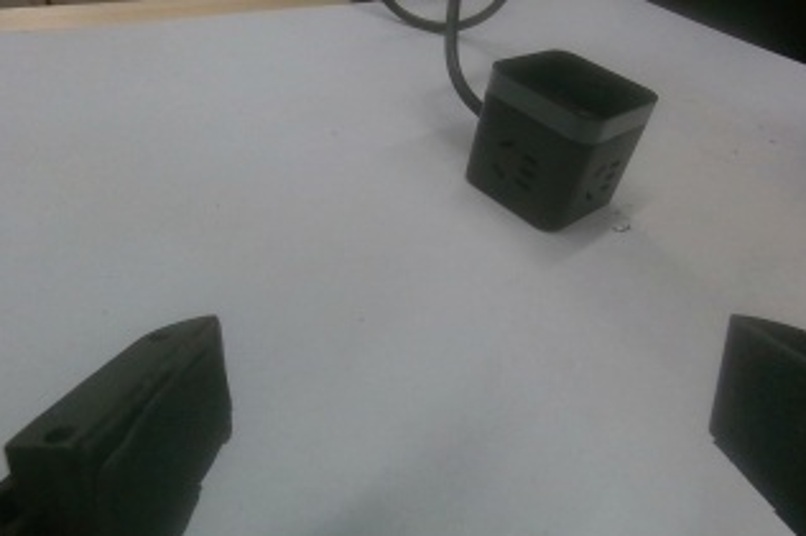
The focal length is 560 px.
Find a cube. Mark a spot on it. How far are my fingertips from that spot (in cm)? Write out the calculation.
Where the fingertips would meet: at (463, 343), depth ≈ 11.4 cm
Cube: at (559, 139), depth ≈ 22.7 cm
Forward = object depth - fingertip depth = 22.7 - 11.4 = 11.3 cm
Right of the fingertips ≈ 5.0 cm
Down from the fingertips ≈ -7.6 cm
Distance = sqrt(forward^2 + right^2 + down^2) = sqrt(11.3^2 + 5.0^2 + (-7.6)^2) = 14.5 cm
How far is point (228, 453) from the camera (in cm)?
15.3
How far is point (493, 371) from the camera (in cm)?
19.0
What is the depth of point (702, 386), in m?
0.202
